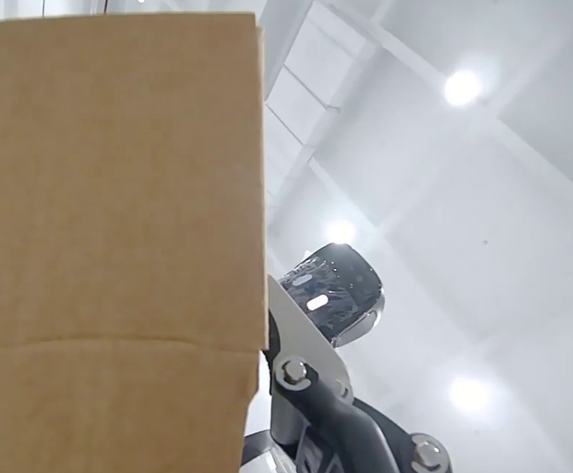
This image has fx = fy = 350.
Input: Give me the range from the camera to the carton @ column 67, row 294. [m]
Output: 0.058m
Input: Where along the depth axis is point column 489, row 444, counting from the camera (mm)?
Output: 3434mm
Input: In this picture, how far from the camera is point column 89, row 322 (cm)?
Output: 5.6cm
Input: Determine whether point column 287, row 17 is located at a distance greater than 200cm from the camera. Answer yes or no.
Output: yes
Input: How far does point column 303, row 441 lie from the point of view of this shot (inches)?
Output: 3.2in
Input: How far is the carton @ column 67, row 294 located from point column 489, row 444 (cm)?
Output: 450.5cm
